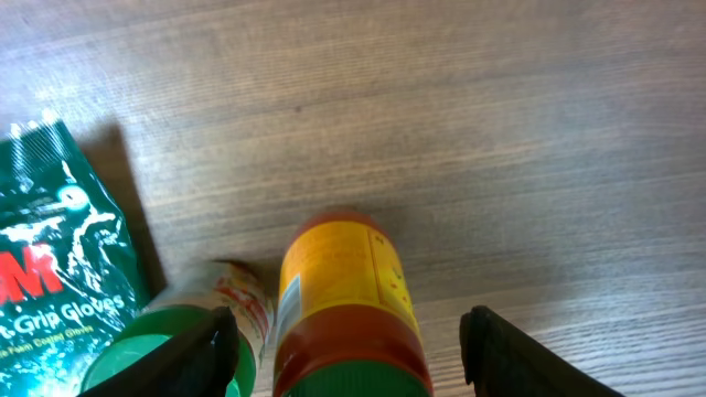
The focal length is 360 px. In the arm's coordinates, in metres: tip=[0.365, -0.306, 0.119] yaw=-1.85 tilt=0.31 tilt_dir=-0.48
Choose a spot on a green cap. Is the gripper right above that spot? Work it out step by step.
Green cap: at (162, 323)
Spot straight below the gripper: (339, 223)
Gap right in the image ≈ -0.075 m
Gap up in the image ≈ -0.026 m
Image right, in the arm's axes = (cos(yaw), sin(yaw)) = (cos(-1.85), sin(-1.85)) = (-0.276, -0.961)
Image up, in the arm's axes = (-sin(yaw), cos(yaw)) = (0.961, -0.276)
Move = gap right × image right + gap up × image up = -0.075 × (-0.276, -0.961) + (-0.026) × (0.961, -0.276) = (-0.004, 0.079) m
New position = tip + move = (0.365, -0.306) + (-0.004, 0.079) = (0.361, -0.227) m
Length of the move = √((-0.004)² + 0.079²) = 0.079 m
Lined up (within 0.02 m)? 0.079 ≥ 0.02, so no
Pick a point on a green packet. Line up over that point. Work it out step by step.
Green packet: at (74, 296)
Spot straight below the gripper: (339, 223)
Gap right in the image ≈ -0.154 m
Gap up in the image ≈ -0.039 m
Image right, in the arm's axes = (cos(yaw), sin(yaw)) = (cos(-1.85), sin(-1.85)) = (-0.276, -0.961)
Image up, in the arm's axes = (-sin(yaw), cos(yaw)) = (0.961, -0.276)
Move = gap right × image right + gap up × image up = -0.154 × (-0.276, -0.961) + (-0.039) × (0.961, -0.276) = (0.005, 0.159) m
New position = tip + move = (0.365, -0.306) + (0.005, 0.159) = (0.370, -0.147) m
Length of the move = √(0.005² + 0.159²) = 0.159 m
Lined up to begin with (within 0.02 m)? 0.159 ≥ 0.02, so no
